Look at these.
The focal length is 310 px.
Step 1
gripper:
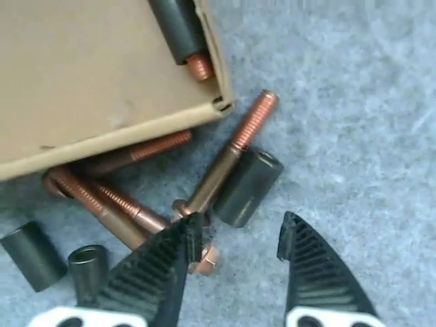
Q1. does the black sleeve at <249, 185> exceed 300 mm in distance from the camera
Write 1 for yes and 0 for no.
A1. 0

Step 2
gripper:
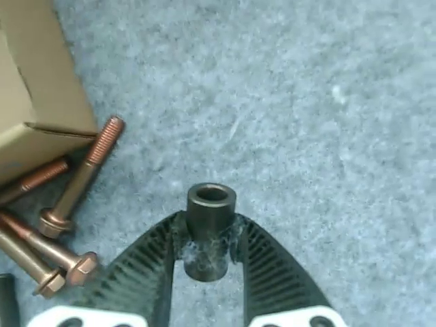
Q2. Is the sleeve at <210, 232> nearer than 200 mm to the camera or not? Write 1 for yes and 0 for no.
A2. 1

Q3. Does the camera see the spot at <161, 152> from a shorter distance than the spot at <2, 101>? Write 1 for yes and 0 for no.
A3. 0

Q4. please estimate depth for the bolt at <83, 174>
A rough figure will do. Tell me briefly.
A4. I'd say 172 mm.

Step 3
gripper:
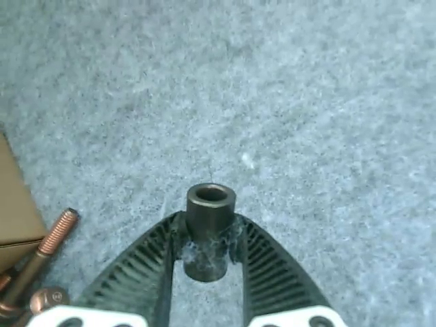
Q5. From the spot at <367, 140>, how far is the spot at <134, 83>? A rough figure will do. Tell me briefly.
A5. ~134 mm

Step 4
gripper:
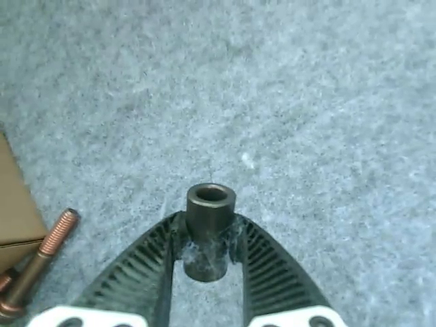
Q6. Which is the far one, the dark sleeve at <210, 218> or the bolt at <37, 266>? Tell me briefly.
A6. The bolt is further away.

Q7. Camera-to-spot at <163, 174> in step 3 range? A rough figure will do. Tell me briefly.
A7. That's 174 mm.

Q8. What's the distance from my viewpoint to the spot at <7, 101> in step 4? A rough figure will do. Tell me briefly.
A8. It's about 210 mm away.

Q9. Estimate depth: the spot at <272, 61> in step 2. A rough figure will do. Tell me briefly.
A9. Close to 158 mm.

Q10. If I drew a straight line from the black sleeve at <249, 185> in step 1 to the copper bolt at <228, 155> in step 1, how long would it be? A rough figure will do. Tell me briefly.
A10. Best guess: 16 mm.

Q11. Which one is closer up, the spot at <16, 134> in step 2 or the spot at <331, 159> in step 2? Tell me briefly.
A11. Looks like the spot at <16, 134> in step 2.

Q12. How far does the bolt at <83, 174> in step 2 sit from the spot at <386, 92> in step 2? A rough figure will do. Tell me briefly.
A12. Around 163 mm.

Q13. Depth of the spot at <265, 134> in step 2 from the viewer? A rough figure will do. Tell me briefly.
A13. Its depth is about 159 mm.

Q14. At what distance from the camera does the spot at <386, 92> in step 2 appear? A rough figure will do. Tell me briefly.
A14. It's roughly 148 mm from the lens.

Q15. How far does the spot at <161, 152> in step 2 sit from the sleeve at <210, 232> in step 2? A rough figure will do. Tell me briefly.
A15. Around 75 mm, point to point.

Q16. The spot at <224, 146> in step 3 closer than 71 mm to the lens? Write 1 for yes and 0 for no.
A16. 0

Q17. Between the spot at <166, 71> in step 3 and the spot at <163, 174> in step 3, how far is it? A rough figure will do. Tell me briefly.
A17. 60 mm

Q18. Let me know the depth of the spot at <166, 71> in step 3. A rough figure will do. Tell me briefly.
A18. The depth is 181 mm.

